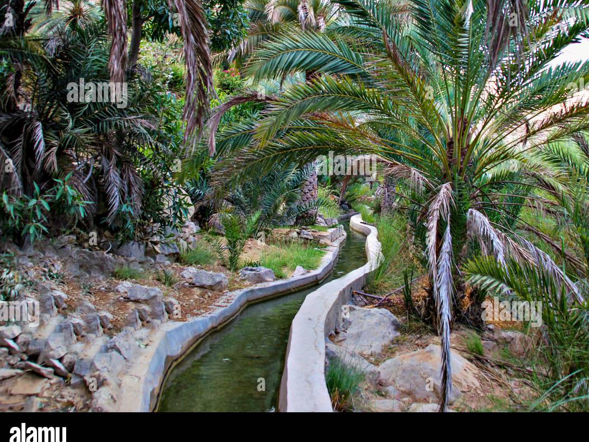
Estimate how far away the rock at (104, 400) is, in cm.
392.8
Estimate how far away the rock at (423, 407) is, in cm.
407.8
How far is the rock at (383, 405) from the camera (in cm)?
421.9
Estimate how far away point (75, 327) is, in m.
4.895
